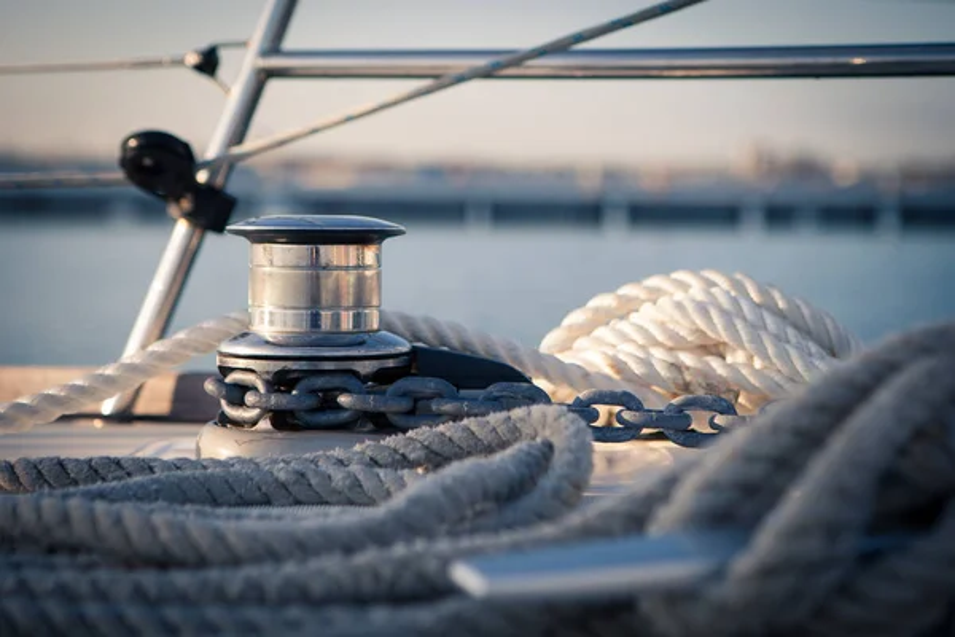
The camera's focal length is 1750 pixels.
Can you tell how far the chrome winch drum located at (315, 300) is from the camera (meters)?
about 0.92 m
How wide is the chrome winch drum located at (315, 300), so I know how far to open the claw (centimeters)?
about 8 cm
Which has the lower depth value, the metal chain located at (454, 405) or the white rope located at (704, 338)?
the metal chain
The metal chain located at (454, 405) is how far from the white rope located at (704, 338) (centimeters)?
about 20 cm
